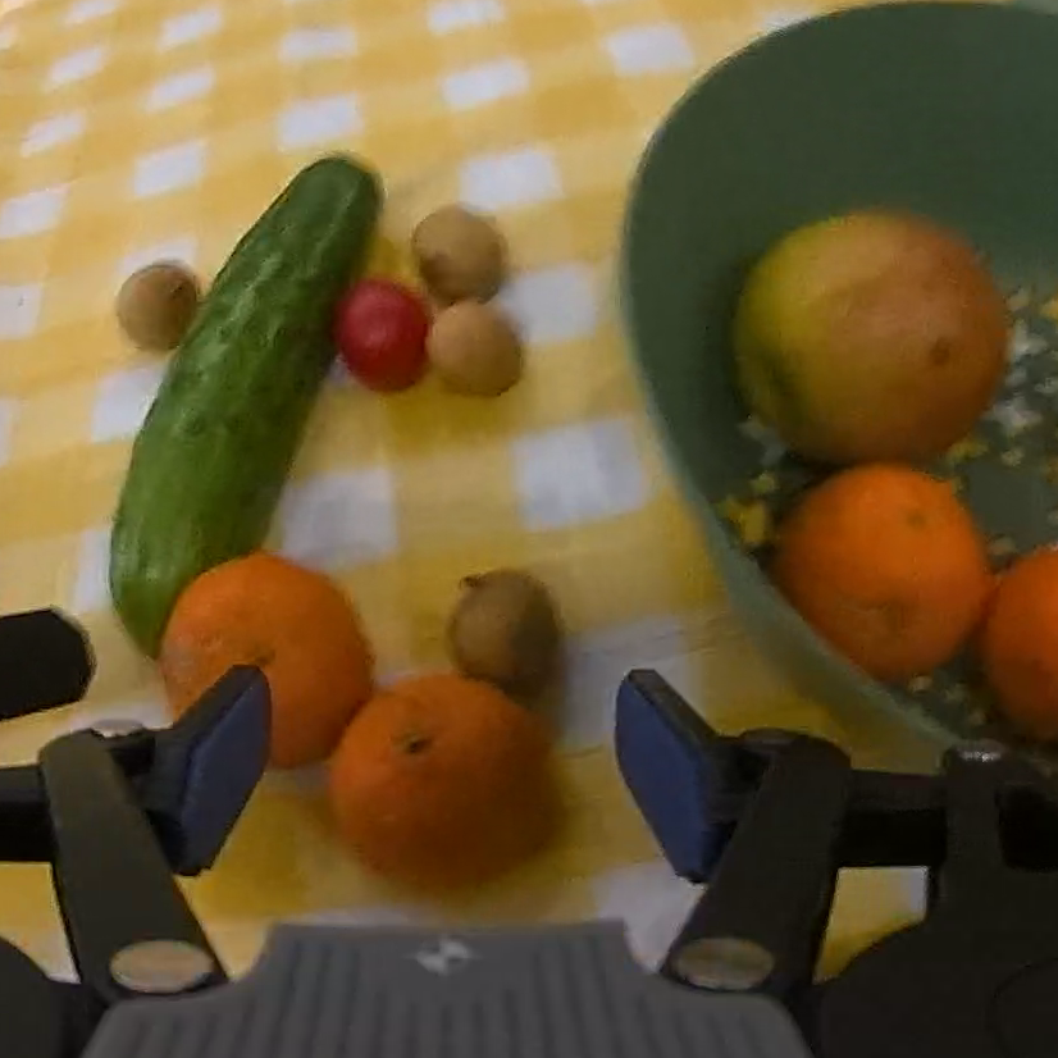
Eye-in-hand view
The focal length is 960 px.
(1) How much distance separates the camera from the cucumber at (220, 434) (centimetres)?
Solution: 22.6 centimetres from the camera.
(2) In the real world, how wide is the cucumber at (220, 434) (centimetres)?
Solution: About 3.7 centimetres.
